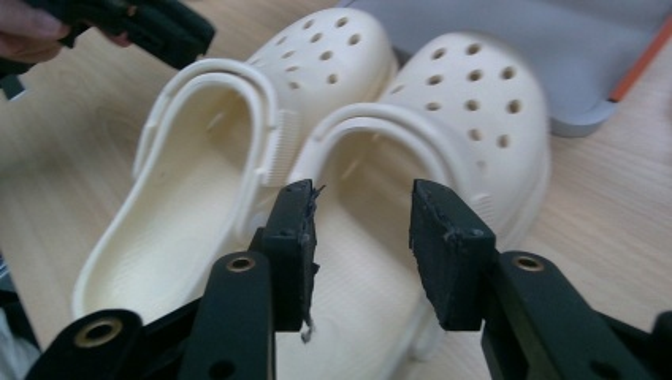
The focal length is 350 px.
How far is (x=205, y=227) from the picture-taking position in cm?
22.0

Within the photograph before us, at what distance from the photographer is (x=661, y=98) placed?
0.749ft

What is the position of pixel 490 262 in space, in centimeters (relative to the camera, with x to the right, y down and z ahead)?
(3.3, 1.5, 7.3)

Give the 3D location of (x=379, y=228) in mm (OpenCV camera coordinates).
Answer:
(27, 24, 211)

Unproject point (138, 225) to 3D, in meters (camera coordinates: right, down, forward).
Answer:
(-0.123, 0.023, 0.215)

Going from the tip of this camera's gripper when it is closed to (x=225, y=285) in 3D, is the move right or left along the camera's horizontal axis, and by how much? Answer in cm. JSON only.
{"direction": "left", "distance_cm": 2.9}

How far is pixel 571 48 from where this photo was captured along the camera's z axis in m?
0.252

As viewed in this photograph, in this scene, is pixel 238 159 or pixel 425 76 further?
pixel 238 159

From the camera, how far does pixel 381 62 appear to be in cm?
22.3

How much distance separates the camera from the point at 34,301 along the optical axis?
24.3 cm

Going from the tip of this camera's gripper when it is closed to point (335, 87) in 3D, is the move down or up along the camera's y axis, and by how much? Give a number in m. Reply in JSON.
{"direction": "up", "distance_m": 0.065}

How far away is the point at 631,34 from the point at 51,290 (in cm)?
45.5

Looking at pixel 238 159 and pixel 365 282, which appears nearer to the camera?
pixel 365 282

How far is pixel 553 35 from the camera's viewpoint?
0.261 meters

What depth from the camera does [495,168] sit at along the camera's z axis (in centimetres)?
16.1

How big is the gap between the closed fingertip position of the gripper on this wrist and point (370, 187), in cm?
10.5

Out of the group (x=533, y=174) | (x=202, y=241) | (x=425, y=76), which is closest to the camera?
(x=533, y=174)

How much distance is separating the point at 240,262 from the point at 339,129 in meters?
0.082

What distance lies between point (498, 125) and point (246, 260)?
0.478 feet

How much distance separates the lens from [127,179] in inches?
11.11

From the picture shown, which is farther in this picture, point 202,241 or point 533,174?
point 202,241

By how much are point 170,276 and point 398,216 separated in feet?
0.472

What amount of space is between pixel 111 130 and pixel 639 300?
1.326ft

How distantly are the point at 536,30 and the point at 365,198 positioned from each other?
196mm

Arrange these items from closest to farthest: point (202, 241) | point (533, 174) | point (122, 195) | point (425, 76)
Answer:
point (533, 174) < point (425, 76) < point (202, 241) < point (122, 195)

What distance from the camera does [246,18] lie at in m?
0.365

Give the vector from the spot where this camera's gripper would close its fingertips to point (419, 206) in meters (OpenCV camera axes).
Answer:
(0.014, -0.002, -0.020)
